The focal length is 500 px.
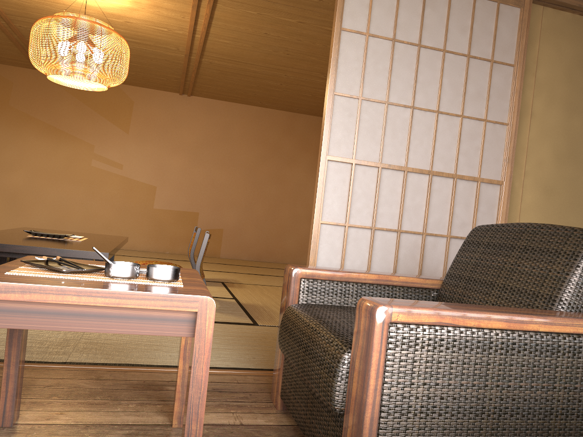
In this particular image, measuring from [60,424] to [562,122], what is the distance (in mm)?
2667

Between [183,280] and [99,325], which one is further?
[183,280]

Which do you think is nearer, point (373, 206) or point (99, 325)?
point (99, 325)

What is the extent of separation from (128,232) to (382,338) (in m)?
7.17

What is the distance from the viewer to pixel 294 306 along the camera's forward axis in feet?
5.77

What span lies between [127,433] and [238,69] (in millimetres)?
5382

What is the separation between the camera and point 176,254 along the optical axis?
7944 millimetres

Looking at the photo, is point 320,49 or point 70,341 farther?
point 320,49

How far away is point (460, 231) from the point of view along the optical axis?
3.45 m

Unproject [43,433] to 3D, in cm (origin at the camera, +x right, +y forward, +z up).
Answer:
(-72, 147, -59)

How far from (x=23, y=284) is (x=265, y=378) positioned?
4.40 feet

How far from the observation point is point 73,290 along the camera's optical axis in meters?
1.07

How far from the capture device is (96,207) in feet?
25.0

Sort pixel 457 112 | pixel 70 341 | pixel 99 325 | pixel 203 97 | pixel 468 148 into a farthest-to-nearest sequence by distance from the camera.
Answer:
1. pixel 203 97
2. pixel 457 112
3. pixel 468 148
4. pixel 70 341
5. pixel 99 325

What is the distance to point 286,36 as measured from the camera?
494 centimetres

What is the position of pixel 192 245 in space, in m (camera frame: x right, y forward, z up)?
(-1.00, 5.08, -0.17)

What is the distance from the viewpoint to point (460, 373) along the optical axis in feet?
3.82

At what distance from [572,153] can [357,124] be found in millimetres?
1239

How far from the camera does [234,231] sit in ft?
26.7

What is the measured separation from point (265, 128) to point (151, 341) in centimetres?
604

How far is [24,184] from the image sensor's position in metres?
7.36

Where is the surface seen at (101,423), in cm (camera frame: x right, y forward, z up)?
(-59, 158, -61)

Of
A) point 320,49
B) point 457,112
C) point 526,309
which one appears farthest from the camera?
point 320,49
